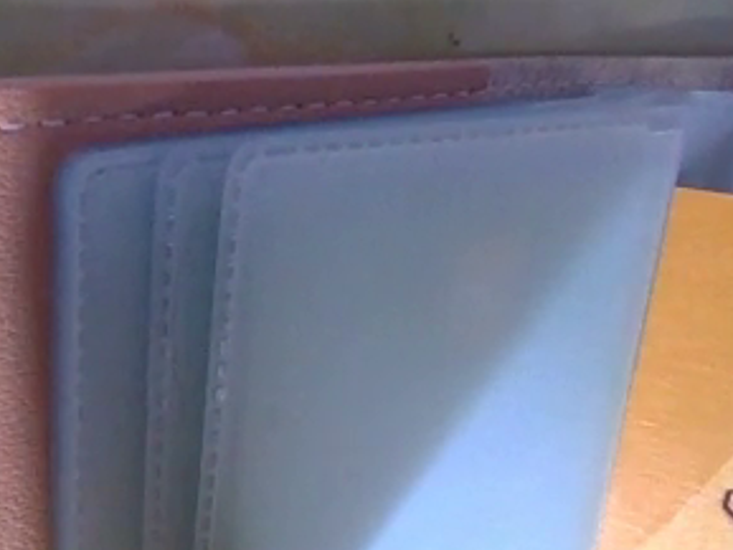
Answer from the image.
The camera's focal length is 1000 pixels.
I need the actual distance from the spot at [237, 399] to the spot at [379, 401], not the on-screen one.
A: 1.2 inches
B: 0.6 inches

B

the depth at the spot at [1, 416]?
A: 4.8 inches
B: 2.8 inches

B

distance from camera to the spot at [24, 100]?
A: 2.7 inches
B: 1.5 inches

A

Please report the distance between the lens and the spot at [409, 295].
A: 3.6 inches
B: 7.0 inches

A

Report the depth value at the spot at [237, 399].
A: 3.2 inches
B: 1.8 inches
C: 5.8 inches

A

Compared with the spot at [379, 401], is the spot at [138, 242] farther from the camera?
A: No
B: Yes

A

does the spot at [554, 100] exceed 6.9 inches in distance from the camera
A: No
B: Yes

A

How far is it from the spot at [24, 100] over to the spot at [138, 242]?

0.5 inches

